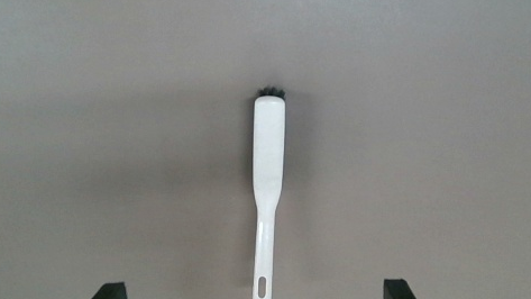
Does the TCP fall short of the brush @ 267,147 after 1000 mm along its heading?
no

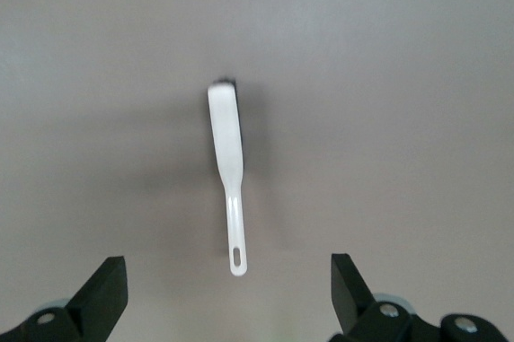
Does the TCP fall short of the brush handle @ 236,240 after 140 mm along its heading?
yes

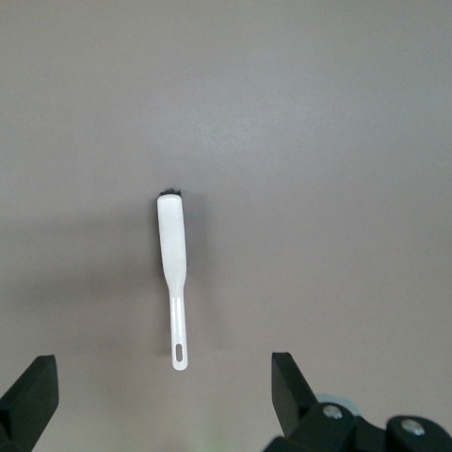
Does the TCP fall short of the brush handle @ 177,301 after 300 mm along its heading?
yes

